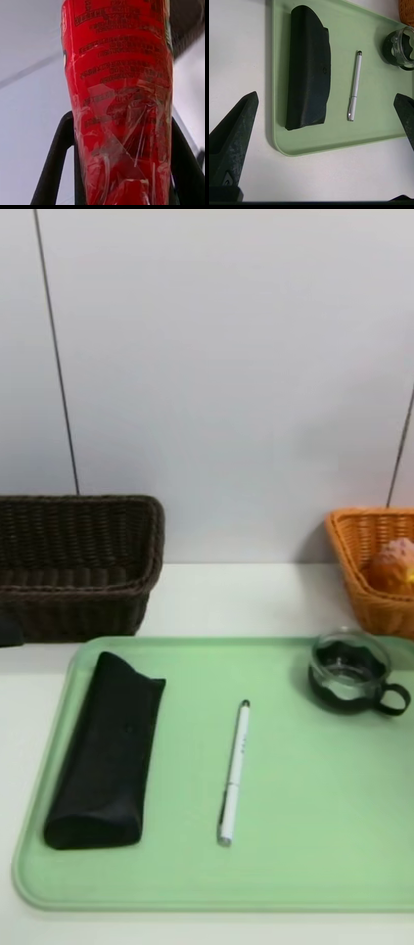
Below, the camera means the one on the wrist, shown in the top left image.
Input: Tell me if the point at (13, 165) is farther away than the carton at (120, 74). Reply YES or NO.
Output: YES
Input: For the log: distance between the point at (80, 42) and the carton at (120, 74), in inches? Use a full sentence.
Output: The point at (80, 42) and the carton at (120, 74) are 0.6 inches apart.
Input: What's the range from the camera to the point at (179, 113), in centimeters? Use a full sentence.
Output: Seen from the camera, the point at (179, 113) lies at a depth of 89.5 centimeters.
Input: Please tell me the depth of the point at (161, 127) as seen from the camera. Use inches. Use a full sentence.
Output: The point at (161, 127) sits 3.4 inches from the camera.
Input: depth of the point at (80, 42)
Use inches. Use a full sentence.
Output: The distance from the camera to the point at (80, 42) is 3.6 inches.
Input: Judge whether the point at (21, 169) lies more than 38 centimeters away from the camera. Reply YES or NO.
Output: YES
